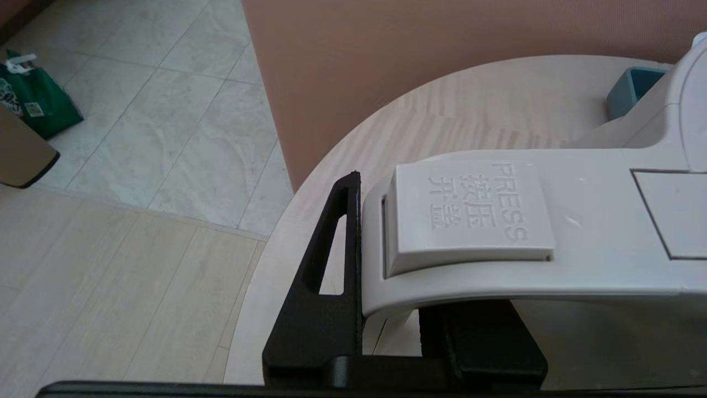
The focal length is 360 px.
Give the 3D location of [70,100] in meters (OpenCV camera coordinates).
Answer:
(-1.023, -0.372, 1.285)

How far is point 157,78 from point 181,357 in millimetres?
1087

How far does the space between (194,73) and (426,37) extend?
130.6 cm

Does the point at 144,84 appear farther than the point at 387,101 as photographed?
Yes

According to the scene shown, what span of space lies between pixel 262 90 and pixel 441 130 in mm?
1244

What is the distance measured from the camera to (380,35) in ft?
1.45

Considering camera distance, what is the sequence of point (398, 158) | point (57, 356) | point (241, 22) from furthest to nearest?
1. point (241, 22)
2. point (57, 356)
3. point (398, 158)

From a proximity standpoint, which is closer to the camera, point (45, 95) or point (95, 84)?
point (45, 95)

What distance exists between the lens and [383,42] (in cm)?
44.9

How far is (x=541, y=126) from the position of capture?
0.33 meters

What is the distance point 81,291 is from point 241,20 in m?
1.28

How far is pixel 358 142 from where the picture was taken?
30.6cm

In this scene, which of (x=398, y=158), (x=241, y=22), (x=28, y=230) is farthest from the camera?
(x=241, y=22)

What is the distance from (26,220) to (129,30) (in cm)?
93.5

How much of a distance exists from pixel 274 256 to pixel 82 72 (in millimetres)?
1698

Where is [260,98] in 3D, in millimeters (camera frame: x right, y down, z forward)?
(-363, -409, 1395)

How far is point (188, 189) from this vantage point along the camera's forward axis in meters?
1.19

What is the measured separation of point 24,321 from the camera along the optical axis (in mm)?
1001

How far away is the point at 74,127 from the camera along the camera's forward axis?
4.340ft

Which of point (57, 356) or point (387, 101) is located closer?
point (387, 101)

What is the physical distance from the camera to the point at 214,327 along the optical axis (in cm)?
98.7

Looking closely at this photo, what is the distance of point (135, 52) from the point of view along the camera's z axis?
151.8 cm

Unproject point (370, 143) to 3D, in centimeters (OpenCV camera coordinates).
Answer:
(1.4, -5.1, 30.6)
